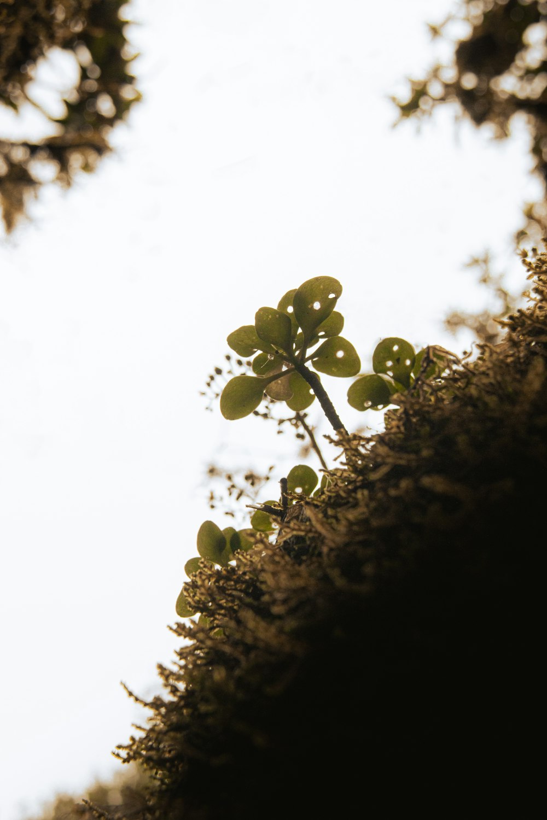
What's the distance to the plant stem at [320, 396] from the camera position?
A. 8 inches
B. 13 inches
A. 8 inches
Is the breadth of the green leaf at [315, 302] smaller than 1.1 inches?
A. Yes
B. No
A. Yes
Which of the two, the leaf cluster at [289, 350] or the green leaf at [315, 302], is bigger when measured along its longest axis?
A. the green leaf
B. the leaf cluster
B. the leaf cluster
